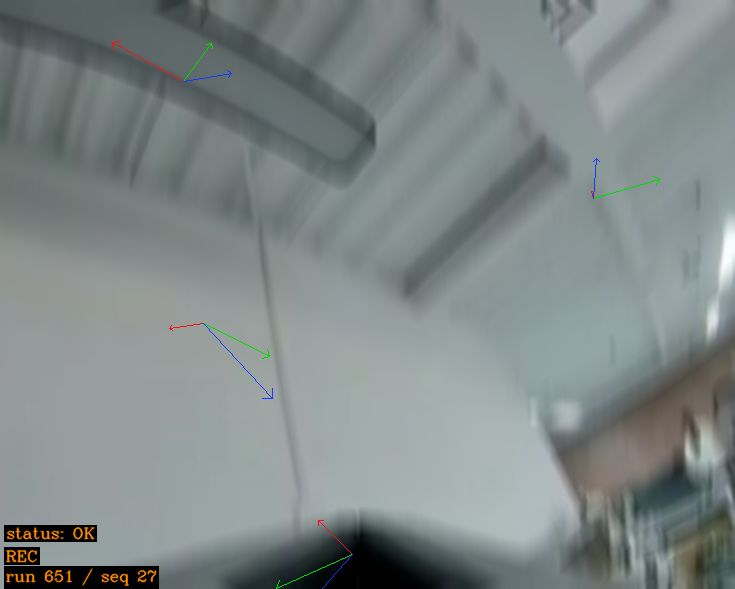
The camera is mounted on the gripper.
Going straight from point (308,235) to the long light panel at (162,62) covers 1.022 metres.
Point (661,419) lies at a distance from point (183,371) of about 6.537 metres.
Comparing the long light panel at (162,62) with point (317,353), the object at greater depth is point (317,353).
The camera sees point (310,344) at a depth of 1.198 metres.
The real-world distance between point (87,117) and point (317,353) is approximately 1.214 metres.
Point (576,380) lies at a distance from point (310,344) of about 4.643 metres.
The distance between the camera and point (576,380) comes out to 4.387 metres.
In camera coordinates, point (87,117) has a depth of 0.991 metres.
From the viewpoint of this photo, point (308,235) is 1.672 metres away.
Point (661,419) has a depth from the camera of 4.317 metres.
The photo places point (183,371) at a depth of 0.797 metres.
